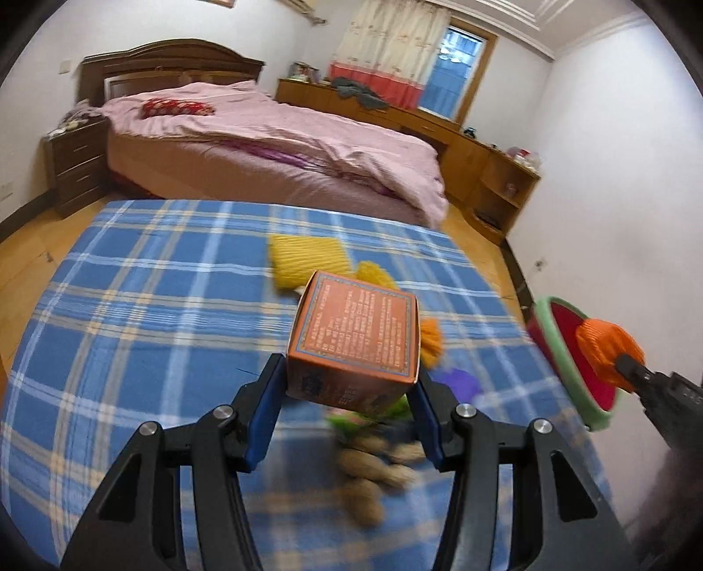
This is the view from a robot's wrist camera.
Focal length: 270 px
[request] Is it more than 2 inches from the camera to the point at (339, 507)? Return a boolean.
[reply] true
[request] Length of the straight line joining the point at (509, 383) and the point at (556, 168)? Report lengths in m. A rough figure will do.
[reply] Straight line: 2.24 meters.
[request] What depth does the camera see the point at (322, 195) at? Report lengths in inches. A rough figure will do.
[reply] Approximately 32 inches.
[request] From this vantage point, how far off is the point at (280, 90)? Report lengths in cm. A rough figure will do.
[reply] About 271 centimeters.
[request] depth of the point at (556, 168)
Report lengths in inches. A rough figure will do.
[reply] 60 inches from the camera.
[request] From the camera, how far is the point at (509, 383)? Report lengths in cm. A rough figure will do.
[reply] Estimated at 23 centimeters.
